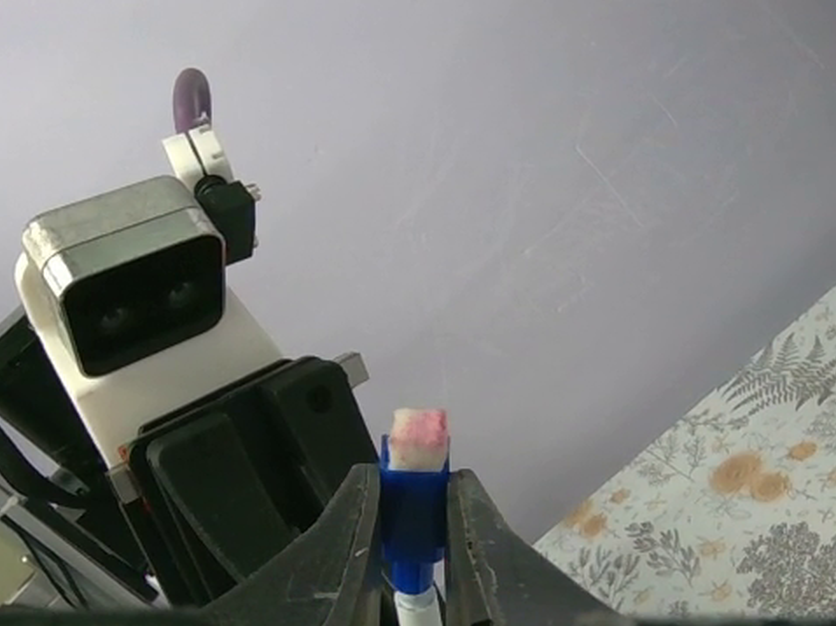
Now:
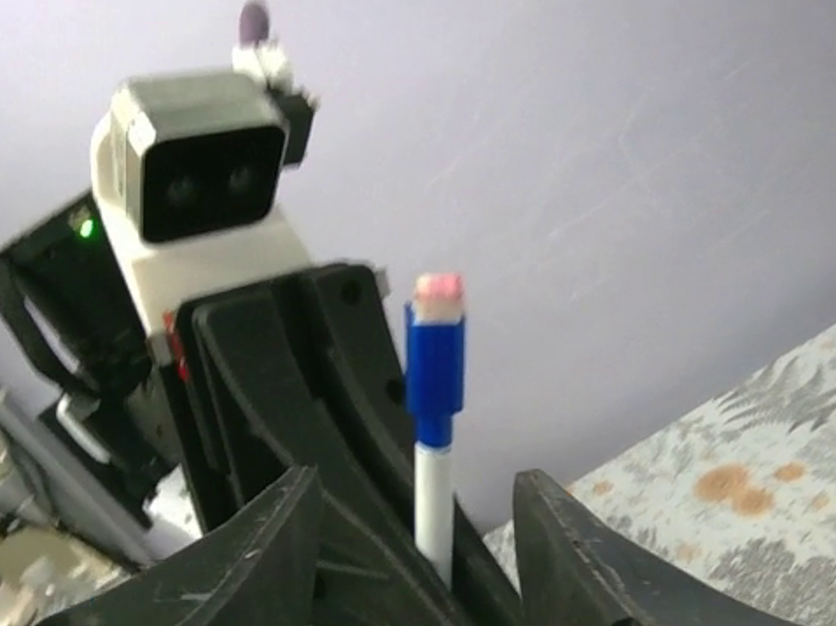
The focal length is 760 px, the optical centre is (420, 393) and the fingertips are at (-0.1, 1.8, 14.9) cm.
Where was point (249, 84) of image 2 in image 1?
[175, 188]
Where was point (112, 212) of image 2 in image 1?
[50, 341]
